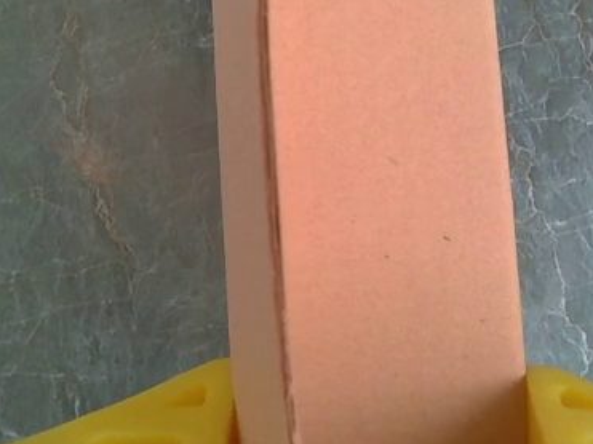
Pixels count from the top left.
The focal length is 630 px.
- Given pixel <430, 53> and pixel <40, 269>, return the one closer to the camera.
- Pixel <430, 53>
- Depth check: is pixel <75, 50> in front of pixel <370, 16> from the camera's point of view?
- No
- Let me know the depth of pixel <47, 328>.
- 0.198 metres
